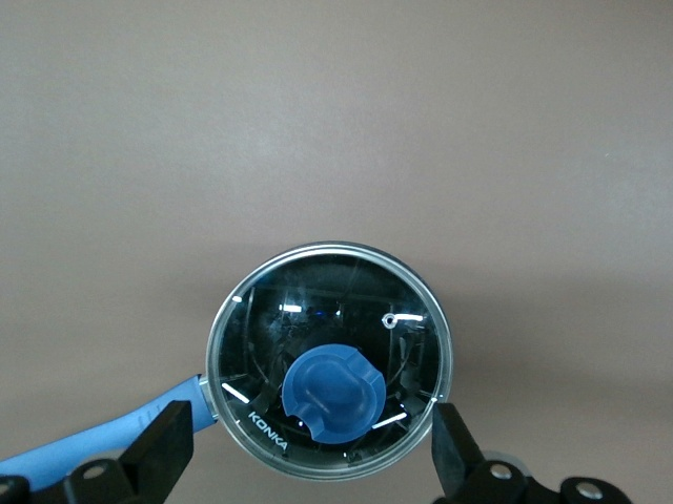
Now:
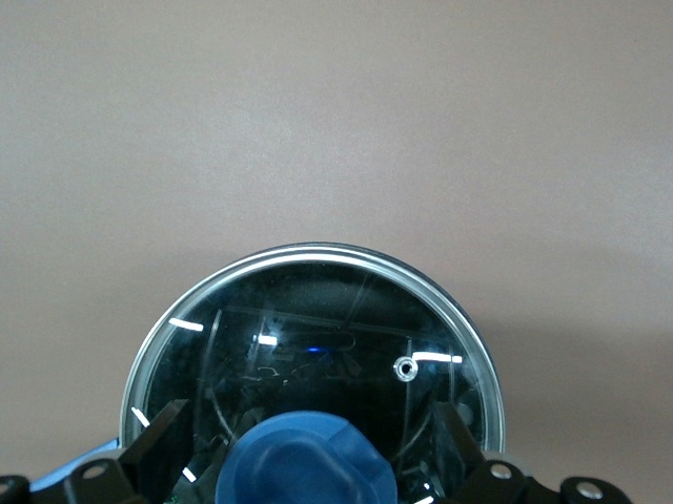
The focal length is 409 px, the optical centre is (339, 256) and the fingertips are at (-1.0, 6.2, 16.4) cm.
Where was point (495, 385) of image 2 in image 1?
[447, 331]
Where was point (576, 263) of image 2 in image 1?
[511, 246]
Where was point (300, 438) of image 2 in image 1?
[329, 359]
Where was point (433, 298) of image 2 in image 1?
[407, 276]
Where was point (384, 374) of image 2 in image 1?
[375, 324]
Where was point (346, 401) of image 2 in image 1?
[353, 341]
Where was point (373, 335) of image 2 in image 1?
[367, 301]
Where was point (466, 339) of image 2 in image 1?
[428, 302]
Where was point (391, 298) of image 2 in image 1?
[379, 275]
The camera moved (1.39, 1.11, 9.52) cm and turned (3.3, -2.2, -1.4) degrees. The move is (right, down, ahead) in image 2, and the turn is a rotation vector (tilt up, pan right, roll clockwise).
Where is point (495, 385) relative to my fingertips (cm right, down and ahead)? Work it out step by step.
Same point in image 1: (447, 331)
Lens distortion: small
With the camera's turn undone = (447, 331) rotated by (-3.3, 2.2, 1.4) degrees = (463, 359)
Shift in x = 463 - 495 = -32 px
Pixels from centre = 463 - 339 = 124 px
Depth = (focal length × move right - pixels from centre × move ahead) / shift = (409 × 1.39 - 124 × 9.52) / (-32) = (568.51 - 1180.48) / (-32) = -611.97 / (-32) = 19.1 cm
Right of the camera = (x - centre x) × depth / focal length = (495 - 339) × 19.1 / 409 = 7.3 cm
Down from the camera = (y - centre y) × depth / focal length = (385 - 256) × 19.1 / 409 = 6.0 cm
Offset = (right, down, depth) - fingertips = (7.3, 6.0, 19.1) - (-1.0, 6.2, 16.4) = (8.3, -0.2, 2.7) cm
Would the fingertips close on that exact spot? no
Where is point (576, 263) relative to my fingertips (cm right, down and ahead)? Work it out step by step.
Same point in image 1: (511, 246)
Lens distortion: small
With the camera's turn undone = (511, 246) rotated by (-3.3, 2.2, 1.4) degrees = (530, 274)
Shift in x = 530 - 576 = -46 px
Pixels from centre = 530 - 339 = 191 px
Depth = (focal length × move right - pixels from centre × move ahead) / shift = (409 × 1.39 - 191 × 9.52) / (-46) = (568.51 - 1818.32) / (-46) = -1249.81 / (-46) = 27.2 cm
Right of the camera ≈ 15.9 cm
Down from the camera ≈ 0.4 cm
Offset = (right, down, depth) - fingertips = (15.9, 0.4, 27.2) - (-1.0, 6.2, 16.4) = (16.9, -5.8, 10.8) cm
Would the fingertips close on that exact spot? no
